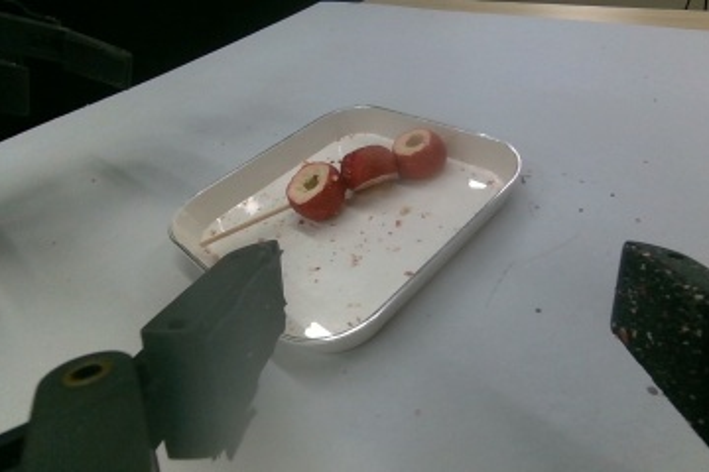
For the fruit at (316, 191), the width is 1.1 in.
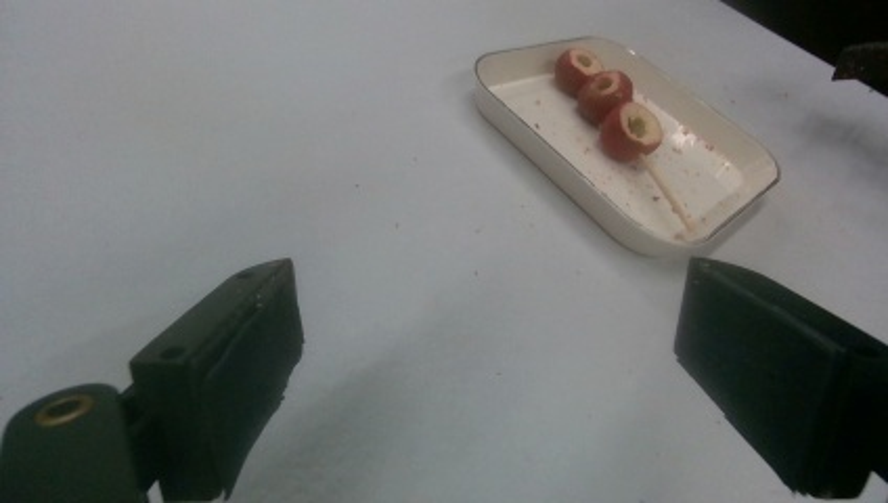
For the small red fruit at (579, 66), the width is 1.1 in.
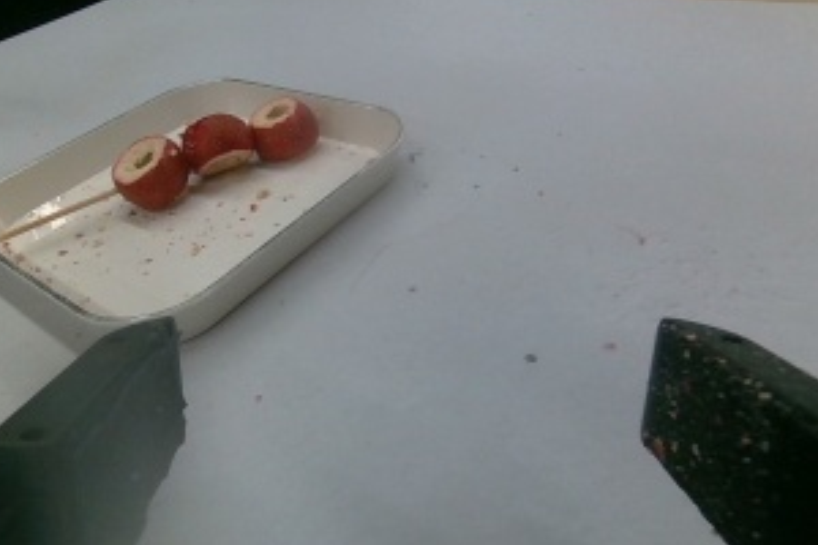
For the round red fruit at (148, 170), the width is 1.1 in.
